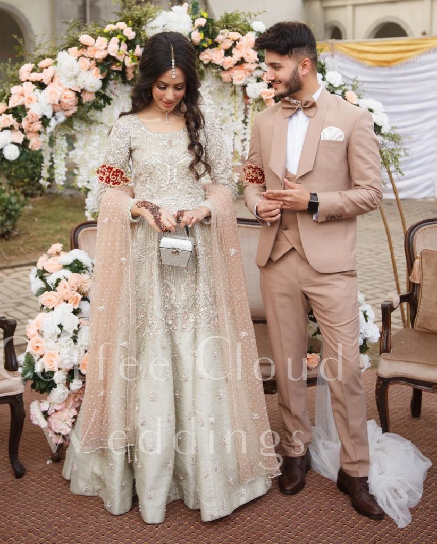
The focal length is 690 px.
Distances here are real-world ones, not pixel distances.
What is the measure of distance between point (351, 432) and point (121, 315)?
122 cm

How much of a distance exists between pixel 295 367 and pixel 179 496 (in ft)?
2.80

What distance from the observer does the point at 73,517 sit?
10.7 feet

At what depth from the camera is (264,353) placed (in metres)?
3.89

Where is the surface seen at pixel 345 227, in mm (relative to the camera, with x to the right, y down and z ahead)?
(601, -213, 3268)

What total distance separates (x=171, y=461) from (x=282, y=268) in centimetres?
105

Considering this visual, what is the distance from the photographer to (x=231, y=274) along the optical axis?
131 inches

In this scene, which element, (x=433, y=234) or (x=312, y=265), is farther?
(x=433, y=234)

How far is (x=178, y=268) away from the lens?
3.24 metres

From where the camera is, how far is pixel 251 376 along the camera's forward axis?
11.0ft

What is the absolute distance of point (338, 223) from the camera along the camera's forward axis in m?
3.25

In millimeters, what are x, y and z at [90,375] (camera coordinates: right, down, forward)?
(-618, 500, 3318)

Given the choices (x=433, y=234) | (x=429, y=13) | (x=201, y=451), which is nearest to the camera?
(x=201, y=451)

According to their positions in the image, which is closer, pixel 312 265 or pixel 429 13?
pixel 312 265

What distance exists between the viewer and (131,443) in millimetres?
3230

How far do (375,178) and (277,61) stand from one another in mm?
698

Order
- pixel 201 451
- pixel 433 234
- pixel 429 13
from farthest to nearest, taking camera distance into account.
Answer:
pixel 429 13
pixel 433 234
pixel 201 451

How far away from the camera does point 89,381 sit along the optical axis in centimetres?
333

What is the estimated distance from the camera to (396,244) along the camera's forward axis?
936 cm

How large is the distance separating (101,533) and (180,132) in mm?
1880

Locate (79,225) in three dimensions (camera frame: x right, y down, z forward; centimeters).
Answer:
(-84, -28, 415)

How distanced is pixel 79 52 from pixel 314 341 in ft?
7.51

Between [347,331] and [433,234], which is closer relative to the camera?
[347,331]
